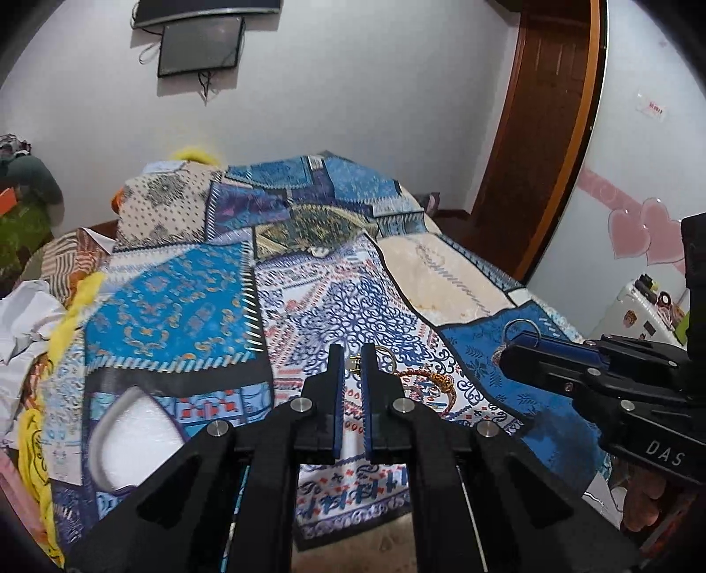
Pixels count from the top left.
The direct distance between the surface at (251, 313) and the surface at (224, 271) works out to 3.6 inches.
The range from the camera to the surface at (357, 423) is 6.8 inches.
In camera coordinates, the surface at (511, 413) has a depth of 6.6 inches.
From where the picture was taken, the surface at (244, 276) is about 12.6 inches away.
